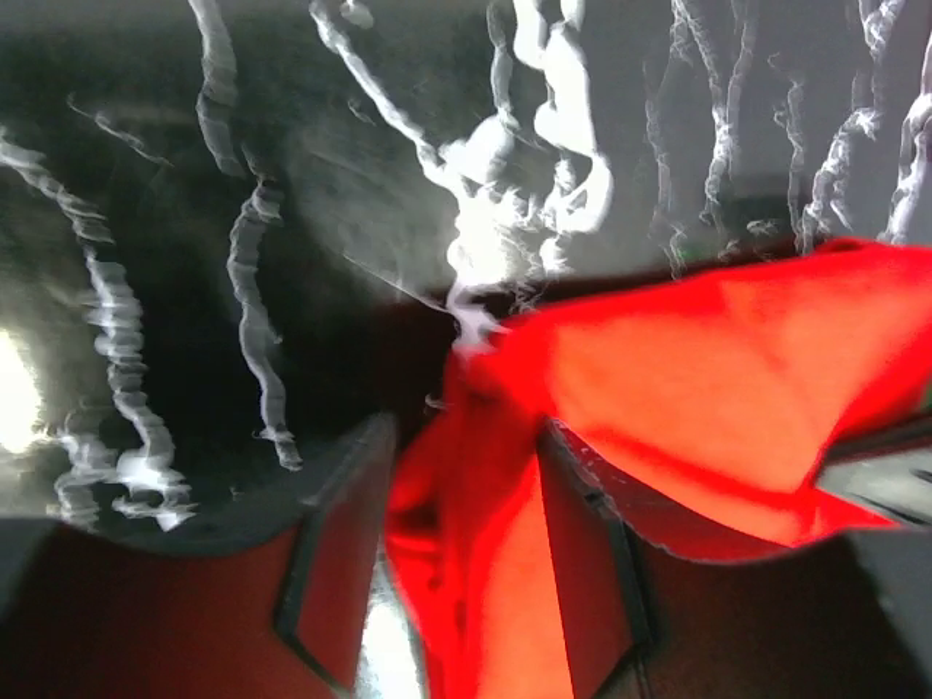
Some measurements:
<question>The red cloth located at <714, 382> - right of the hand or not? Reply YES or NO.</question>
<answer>YES.</answer>
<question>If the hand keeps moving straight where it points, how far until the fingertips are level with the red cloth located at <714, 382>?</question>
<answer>4 cm or so.</answer>
